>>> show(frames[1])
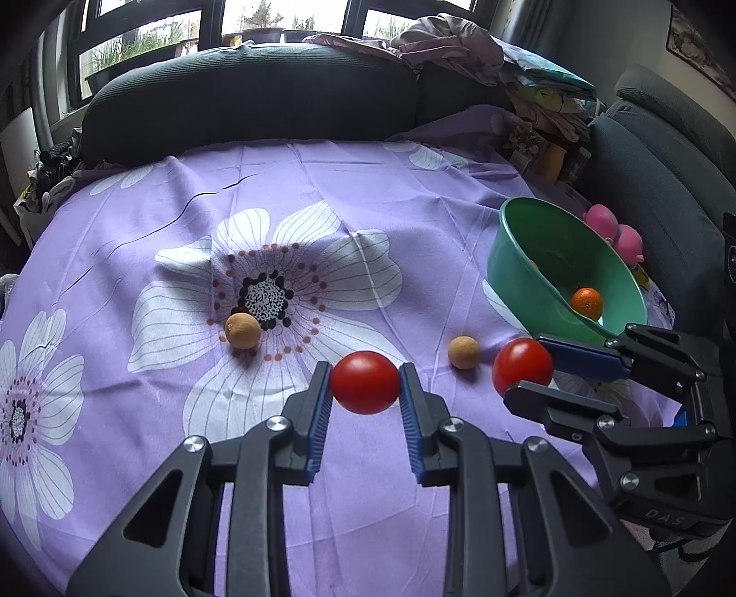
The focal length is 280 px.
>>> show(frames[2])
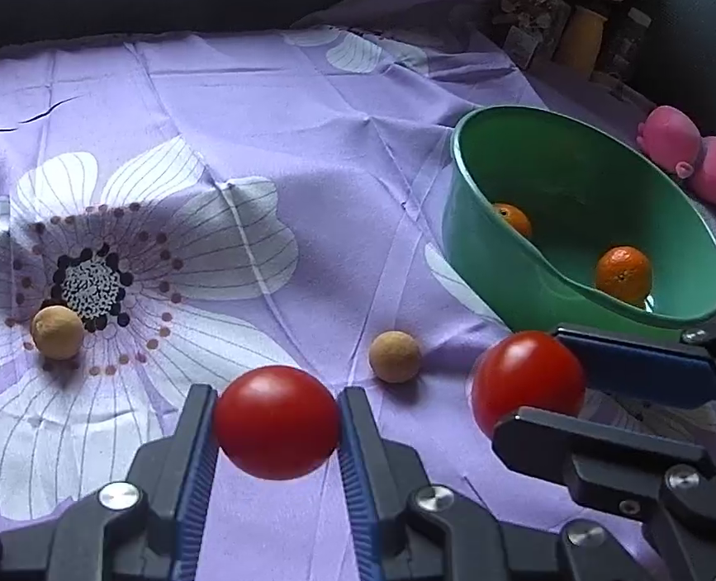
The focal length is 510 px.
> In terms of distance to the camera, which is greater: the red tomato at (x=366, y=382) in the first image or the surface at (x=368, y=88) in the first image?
The surface at (x=368, y=88) in the first image.
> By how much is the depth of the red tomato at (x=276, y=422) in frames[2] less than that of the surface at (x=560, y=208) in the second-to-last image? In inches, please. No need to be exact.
7 inches.
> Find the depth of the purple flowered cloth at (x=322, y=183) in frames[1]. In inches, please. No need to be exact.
14 inches.
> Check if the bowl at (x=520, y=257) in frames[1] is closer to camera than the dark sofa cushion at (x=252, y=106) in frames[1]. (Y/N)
Y.
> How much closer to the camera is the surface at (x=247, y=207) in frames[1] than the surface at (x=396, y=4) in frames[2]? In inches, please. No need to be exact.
12 inches.
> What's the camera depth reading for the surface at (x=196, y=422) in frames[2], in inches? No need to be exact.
4 inches.
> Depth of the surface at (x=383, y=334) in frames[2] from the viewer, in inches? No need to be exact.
10 inches.
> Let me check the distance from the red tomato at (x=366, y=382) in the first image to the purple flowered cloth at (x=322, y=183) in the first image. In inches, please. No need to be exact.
12 inches.
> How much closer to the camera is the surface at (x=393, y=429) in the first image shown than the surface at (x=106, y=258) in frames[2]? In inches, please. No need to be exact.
3 inches.
